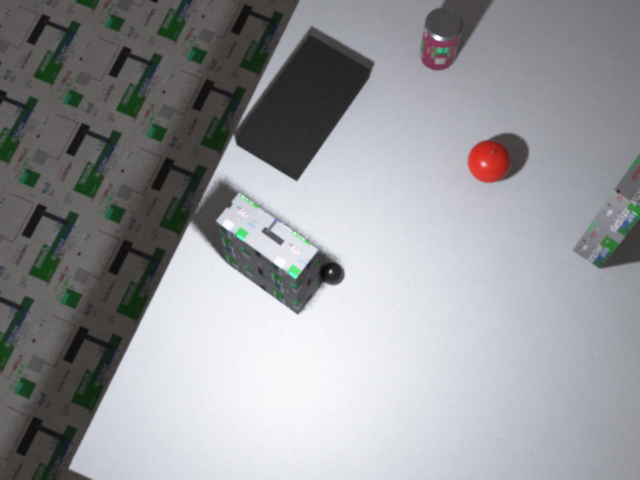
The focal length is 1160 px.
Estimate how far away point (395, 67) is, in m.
2.131
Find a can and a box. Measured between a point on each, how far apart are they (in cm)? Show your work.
Can: pixel (440, 38), depth: about 201.5 cm
Box: pixel (302, 107), depth: about 206.5 cm
Difference in the image plane: about 26.6 cm
Depth difference = 206.5 - 201.5 = 5.0 cm
Total distance = sqrt(difference in the image plane^2 + depth difference^2) = sqrt(26.6^2 + 5.0^2) = 27.1 cm
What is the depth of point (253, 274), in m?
1.942
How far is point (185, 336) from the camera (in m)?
1.968
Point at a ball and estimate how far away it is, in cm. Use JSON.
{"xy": [331, 272], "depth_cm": 196.4}
